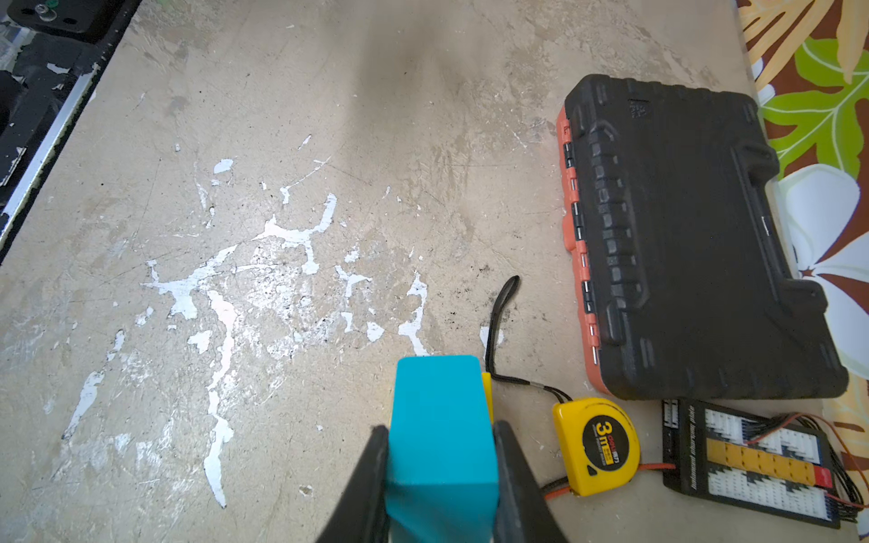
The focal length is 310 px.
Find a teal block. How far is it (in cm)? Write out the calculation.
Position in the image: (441, 462)
Opposite edges: (389, 449), (494, 449)
Span in the image = 494 − 389 = 105 px
Physical span ≈ 2.8 cm
Depth = focal length × physical span / span in the image = 310 × 2.8 / 105 = 8.3 cm
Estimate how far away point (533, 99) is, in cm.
33.7
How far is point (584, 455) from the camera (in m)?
0.220
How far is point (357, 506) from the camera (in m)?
0.064
